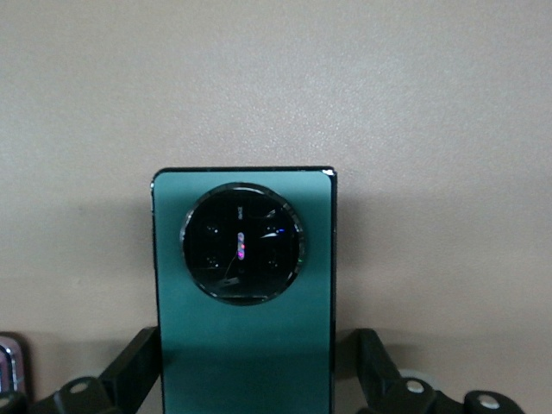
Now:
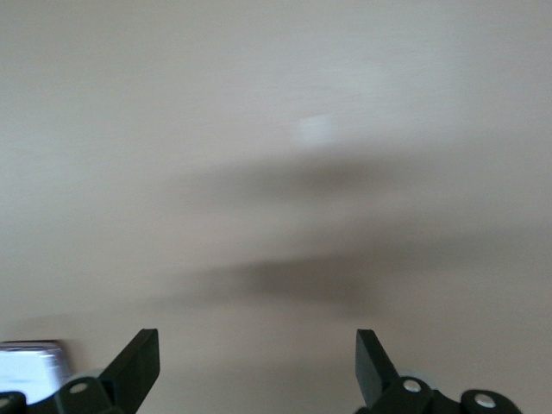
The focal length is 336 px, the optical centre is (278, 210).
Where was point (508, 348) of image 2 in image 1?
out of view
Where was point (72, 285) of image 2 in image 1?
[91, 216]
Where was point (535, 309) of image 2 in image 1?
out of view
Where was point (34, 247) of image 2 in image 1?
[25, 125]
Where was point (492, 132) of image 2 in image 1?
out of view
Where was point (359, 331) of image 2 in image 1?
on the gripper
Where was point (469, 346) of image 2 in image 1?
out of view
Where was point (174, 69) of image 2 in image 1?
out of view
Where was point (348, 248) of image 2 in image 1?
out of view
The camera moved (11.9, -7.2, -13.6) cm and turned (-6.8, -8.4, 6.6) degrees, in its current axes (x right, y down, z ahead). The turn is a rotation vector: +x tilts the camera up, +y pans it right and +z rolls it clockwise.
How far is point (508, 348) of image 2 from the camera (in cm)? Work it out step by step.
In image 1: out of view, so can't triangulate
Depth ≈ 23.9 cm
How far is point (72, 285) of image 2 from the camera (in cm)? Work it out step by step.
In image 1: (91, 216)
Lens distortion: small
Corrected for the turn = (91, 216) rotated by (6.8, 8.4, -6.6) degrees = (150, 194)
Shift in y = 194 - 285 = -91 px
Pixels from centre = 194 - 210 = -16 px
Depth = (focal length · move down - pixels from centre · move ahead) / shift = (336 · (-7.2) - (-16) · (-13.6)) / (-91) = (-2419.2 - 217.6) / (-91) = -2636.8 / (-91) = 29.0 cm
